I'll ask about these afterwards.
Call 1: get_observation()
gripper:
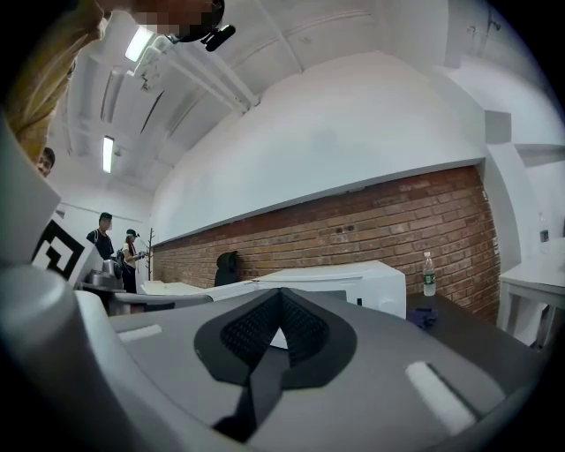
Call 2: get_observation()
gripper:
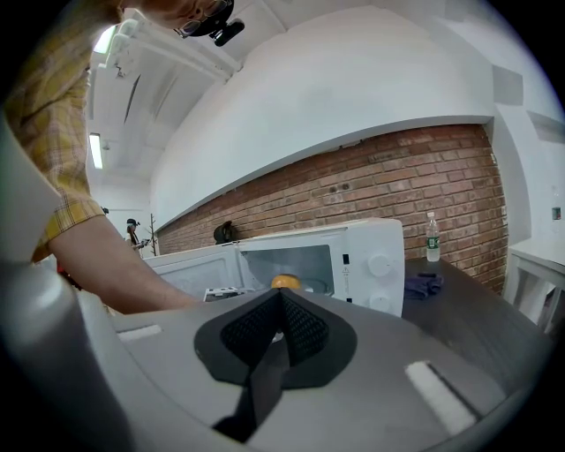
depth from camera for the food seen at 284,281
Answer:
38.5 centimetres.
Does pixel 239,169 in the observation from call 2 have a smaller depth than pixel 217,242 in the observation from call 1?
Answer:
Yes.
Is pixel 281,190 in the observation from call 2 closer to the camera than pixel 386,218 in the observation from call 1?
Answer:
No.
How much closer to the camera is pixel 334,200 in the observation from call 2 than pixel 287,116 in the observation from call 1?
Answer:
26.4 centimetres.
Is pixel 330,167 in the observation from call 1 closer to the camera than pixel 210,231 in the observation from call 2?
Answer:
Yes.
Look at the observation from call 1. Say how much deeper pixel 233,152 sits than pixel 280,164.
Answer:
32.3 centimetres.
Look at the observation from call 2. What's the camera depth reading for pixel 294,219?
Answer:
84.7 centimetres.
